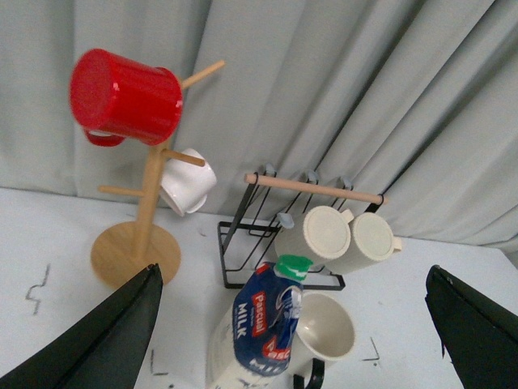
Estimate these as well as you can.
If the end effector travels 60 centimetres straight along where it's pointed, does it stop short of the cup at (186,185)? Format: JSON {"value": false}
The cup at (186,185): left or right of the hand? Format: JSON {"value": "left"}
